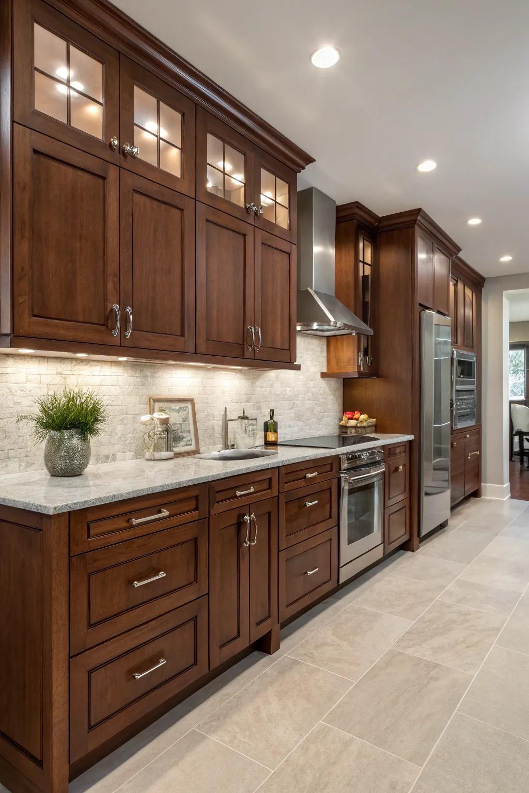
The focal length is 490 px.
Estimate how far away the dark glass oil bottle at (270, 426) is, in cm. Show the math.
Opposite edges: (270, 408), (270, 444)
Actual span ~ 24.5 cm
Span in pixels = 444 - 408 = 36 px
Depth = focal length * actual span / span in pixels = 490 * 24.5 / 36 = 333.5 cm
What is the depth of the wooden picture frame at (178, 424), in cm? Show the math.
Opposite edges: (176, 397), (176, 456)
Actual span ~ 32.2 cm
Span in pixels = 456 - 397 = 59 px
Depth = focal length * actual span / span in pixels = 490 * 32.2 / 59 = 267.4 cm
